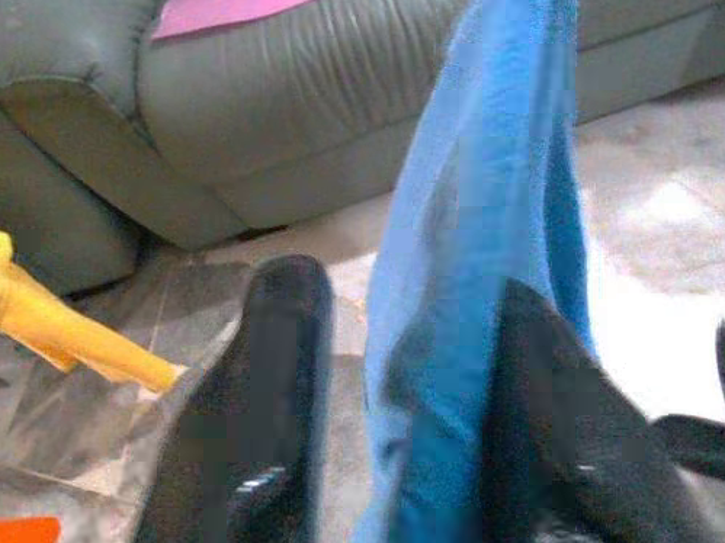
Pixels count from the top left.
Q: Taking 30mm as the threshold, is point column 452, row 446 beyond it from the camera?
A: Yes
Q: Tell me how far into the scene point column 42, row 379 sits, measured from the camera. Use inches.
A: Somewhere near 44.8in.
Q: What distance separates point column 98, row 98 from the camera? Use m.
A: Roughly 0.804m from the viewpoint.
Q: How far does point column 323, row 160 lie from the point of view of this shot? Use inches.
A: Somewhere near 36.7in.
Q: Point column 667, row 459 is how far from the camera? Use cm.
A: 6.1cm, roughly.
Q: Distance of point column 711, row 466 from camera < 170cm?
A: Yes
